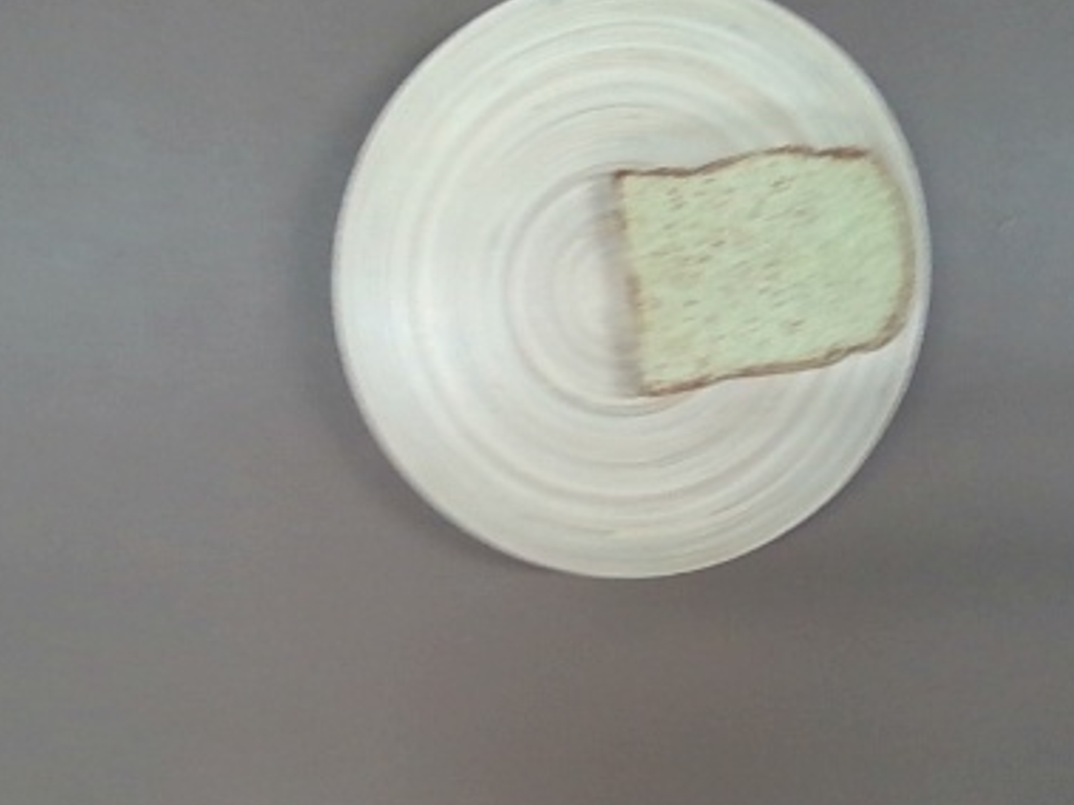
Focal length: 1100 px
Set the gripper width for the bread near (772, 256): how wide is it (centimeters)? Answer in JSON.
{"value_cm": 14.0}
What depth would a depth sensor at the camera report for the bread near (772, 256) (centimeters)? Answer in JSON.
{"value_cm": 55.6}
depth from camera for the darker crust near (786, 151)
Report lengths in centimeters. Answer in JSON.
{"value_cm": 54.7}
